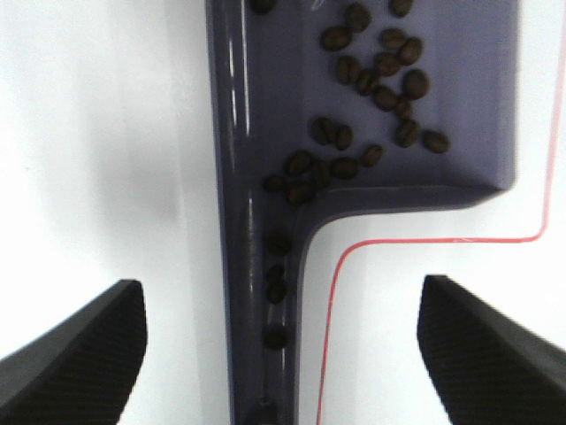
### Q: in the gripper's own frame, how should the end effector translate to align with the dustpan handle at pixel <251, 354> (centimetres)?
left by 1.2 and down by 6.0

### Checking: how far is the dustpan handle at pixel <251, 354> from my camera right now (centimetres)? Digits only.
18.9

